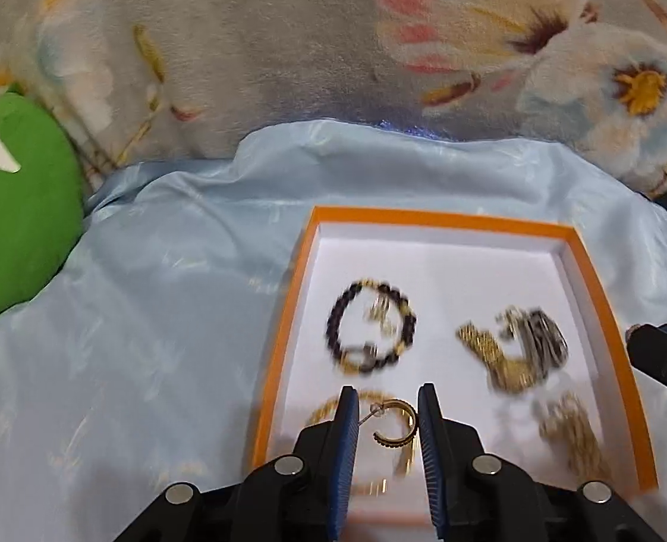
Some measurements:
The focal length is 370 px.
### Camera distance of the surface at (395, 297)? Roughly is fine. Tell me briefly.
In this image, the depth of the surface at (395, 297) is roughly 9 inches.

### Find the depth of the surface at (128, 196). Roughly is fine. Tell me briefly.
The surface at (128, 196) has a depth from the camera of 15 inches.

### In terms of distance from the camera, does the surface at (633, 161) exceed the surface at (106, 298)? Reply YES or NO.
YES

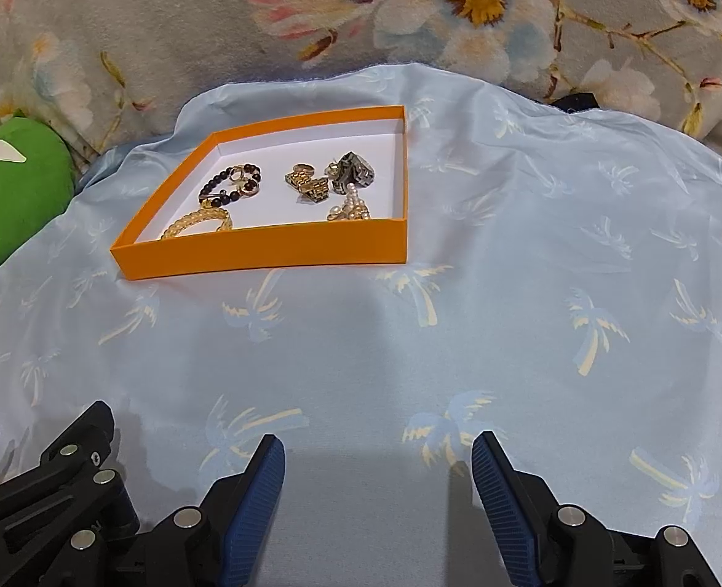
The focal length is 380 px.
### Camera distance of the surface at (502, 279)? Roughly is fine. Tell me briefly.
In this image, the depth of the surface at (502, 279) is roughly 8 inches.

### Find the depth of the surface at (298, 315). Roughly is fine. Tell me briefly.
The surface at (298, 315) has a depth from the camera of 8 inches.

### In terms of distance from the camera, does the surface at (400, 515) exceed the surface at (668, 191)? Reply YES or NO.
NO

